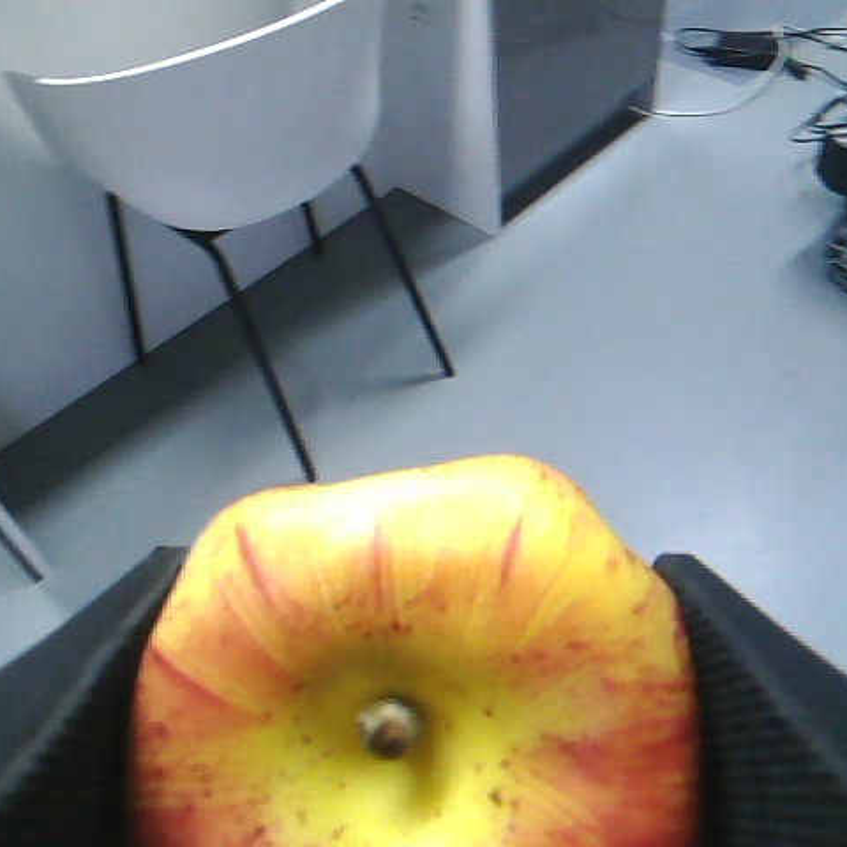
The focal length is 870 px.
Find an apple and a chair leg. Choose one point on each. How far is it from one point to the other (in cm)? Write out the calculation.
Apple: pixel (424, 657), depth ≈ 9.7 cm
Chair leg: pixel (401, 263), depth ≈ 156.2 cm
Difference in the image plane ≈ 26.8 cm
Depth difference = 156.2 − 9.7 = 146.5 cm
Straight-line distance = √(difference in the image plane² + depth difference²) = √(26.8² + 146.5²) = 148.9 cm
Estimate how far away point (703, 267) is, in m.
1.84
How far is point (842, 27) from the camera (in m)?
2.45
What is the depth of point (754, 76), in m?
2.32
